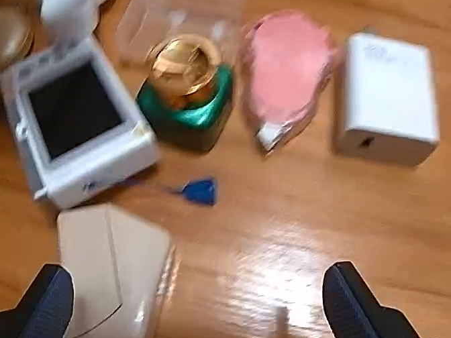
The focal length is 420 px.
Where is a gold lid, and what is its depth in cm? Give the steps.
Location: (184, 66)
Edge pixels: (184, 34), (184, 108)
Span in pixels = 108 − 34 = 74 px
True span ≈ 3.0 cm
Distance from the camera = focal length × true span / span in pixels = 420 × 3.0 / 74 = 17.0 cm
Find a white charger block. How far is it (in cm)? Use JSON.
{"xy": [385, 114], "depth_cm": 16.5}
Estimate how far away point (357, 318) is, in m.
0.091
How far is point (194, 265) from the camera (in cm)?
17.0
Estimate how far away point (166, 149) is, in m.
0.193
